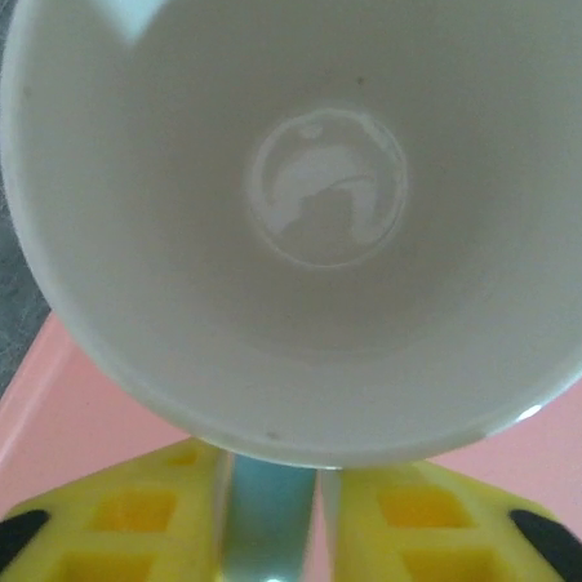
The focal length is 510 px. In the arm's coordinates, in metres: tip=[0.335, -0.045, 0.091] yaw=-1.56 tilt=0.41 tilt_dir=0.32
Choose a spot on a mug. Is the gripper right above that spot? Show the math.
Mug: pixel (329, 208)
Where the gripper would land: (278, 457)
Offset right in the picture ≈ 0.009 m
Offset up in the picture ≈ 0.048 m
Picture right, in the arm's axes = (cos(yaw), sin(yaw)) = (cos(-1.56), sin(-1.56)) = (0.011, -1.000)
Picture up, in the arm's axes = (-sin(yaw), cos(yaw)) = (1.000, 0.011)
Move = offset right × picture right + offset up × picture up = 0.009 × (0.011, -1.000) + 0.048 × (1.000, 0.011) = (0.048, -0.008) m
New position = tip + move = (0.335, -0.045) + (0.048, -0.008) = (0.383, -0.053) m
Length of the move = √(0.048² + (-0.008)²) = 0.049 m
Lined up (within 0.02 m)? 0.049 ≥ 0.02, so no
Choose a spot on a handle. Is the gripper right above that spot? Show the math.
Handle: pixel (266, 531)
Where the gripper would land: (278, 457)
Offset right in the picture ≈ 0.000 m
Offset up in the picture ≈ -0.007 m
Picture right, in the arm's axes = (cos(yaw), sin(yaw)) = (cos(-1.56), sin(-1.56)) = (0.011, -1.000)
Picture up, in the arm's axes = (-sin(yaw), cos(yaw)) = (1.000, 0.011)
Move = offset right × picture right + offset up × picture up = 0.000 × (0.011, -1.000) + (-0.007) × (1.000, 0.011) = (-0.007, 0.000) m
New position = tip + move = (0.335, -0.045) + (-0.007, 0.000) = (0.328, -0.045) m
Length of the move = √((-0.007)² + 0.000²) = 0.007 m
Lined up (within 0.02 m)? 0.007 < 0.02, so yes
